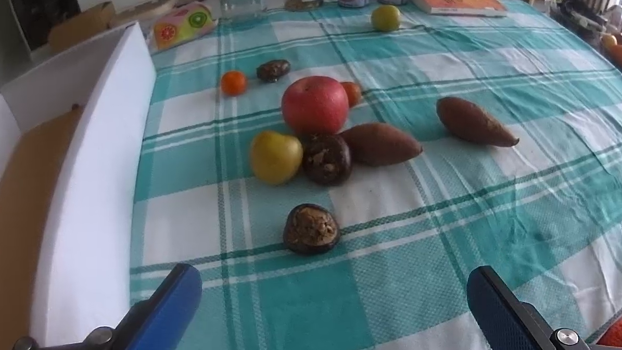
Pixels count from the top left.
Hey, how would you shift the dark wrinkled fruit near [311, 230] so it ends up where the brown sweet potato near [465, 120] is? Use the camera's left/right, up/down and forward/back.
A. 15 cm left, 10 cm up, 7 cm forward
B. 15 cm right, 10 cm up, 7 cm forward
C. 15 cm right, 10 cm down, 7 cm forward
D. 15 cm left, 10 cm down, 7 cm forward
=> B.
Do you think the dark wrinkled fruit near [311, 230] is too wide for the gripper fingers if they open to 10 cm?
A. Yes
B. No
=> B.
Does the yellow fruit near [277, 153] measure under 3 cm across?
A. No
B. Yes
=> A.
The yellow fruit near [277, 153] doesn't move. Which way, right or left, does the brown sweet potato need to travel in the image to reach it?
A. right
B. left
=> B.
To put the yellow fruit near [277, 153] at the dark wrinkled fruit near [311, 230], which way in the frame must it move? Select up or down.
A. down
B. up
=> A.
